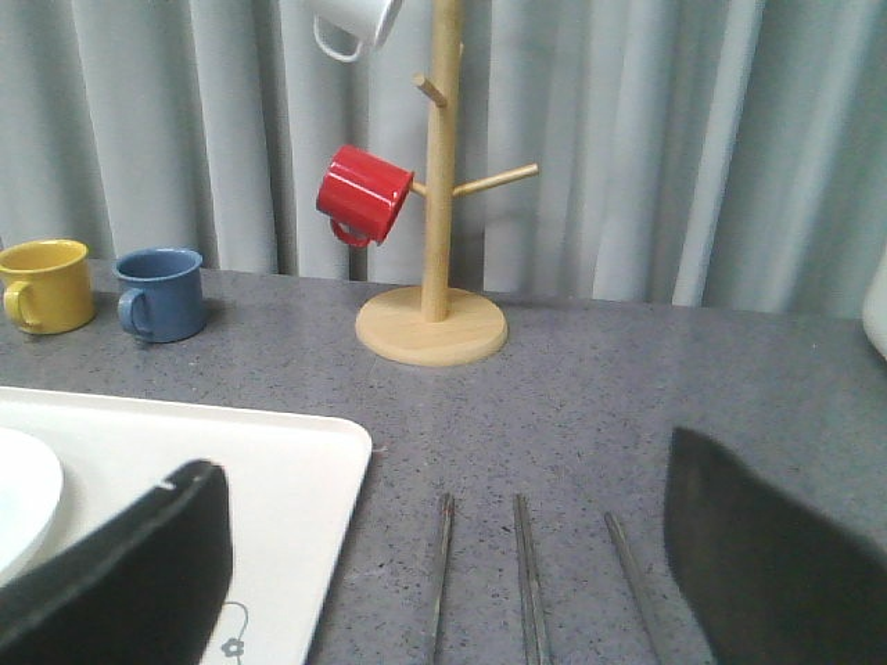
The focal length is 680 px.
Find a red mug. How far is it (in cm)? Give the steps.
Location: (365, 190)
Edge pixels: (321, 182), (396, 215)
Apparent size = √((396 − 321)² + (215 − 182)²) = 82 px
Physical size ≈ 7.2 cm
Distance from the camera = focal length × physical size / apparent size = 680 × 7.2 / 82 = 59.7 cm
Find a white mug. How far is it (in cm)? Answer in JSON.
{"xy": [362, 27], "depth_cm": 53.0}
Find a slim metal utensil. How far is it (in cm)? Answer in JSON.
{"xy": [534, 613], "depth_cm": 38.2}
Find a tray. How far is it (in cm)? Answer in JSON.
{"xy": [294, 467], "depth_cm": 47.8}
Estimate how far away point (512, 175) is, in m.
0.590
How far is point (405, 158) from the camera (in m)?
0.722
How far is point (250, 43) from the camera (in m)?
0.696
